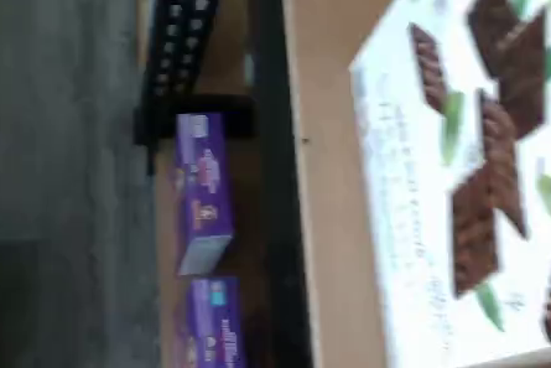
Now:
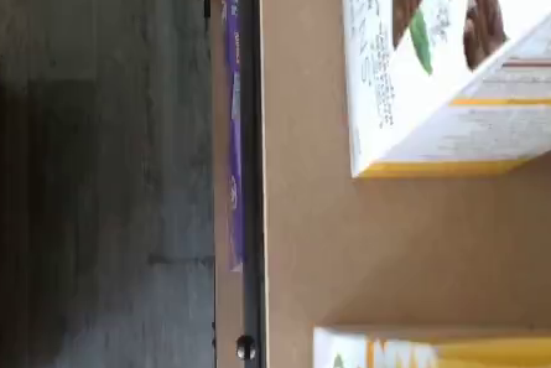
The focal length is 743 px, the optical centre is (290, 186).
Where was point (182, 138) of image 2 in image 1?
[125, 294]
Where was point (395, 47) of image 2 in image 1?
[456, 298]
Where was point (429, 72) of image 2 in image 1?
[500, 330]
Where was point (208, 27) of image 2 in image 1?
[152, 184]
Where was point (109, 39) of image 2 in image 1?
[52, 199]
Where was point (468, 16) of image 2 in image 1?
[547, 308]
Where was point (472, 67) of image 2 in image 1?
out of view
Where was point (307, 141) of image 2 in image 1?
[355, 352]
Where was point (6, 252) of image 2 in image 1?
out of view
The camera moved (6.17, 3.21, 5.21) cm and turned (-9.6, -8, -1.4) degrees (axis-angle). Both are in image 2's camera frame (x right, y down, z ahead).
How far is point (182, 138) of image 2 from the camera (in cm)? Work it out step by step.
In image 1: (125, 294)
Lens distortion: small
Corrected for the turn = (125, 294) rotated by (9.6, 8, 1.4) degrees = (232, 165)
Parallax in x = 232 - 182 = 50 px
Pixels from centre = 232 - 290 = -58 px
Depth = (focal length × move right - pixels from centre × move ahead) / parallax = (743 × 6.17 - (-58) × 5.21) / 50 = (4584.31 - (-302.18)) / 50 = 4886.49 / 50 = 97.7 cm
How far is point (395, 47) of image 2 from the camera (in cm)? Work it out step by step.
In image 1: (456, 298)
Lens distortion: small
Corrected for the turn = (456, 298) rotated by (9.6, 8, 1.4) degrees = (565, 180)
Parallax in x = 565 - 395 = 170 px
Pixels from centre = 565 - 290 = 275 px
Depth = (focal length × move right - pixels from centre × move ahead) / parallax = (743 × 6.17 - 275 × 5.21) / 170 = (4584.31 - 1432.75) / 170 = 3151.56 / 170 = 18.5 cm
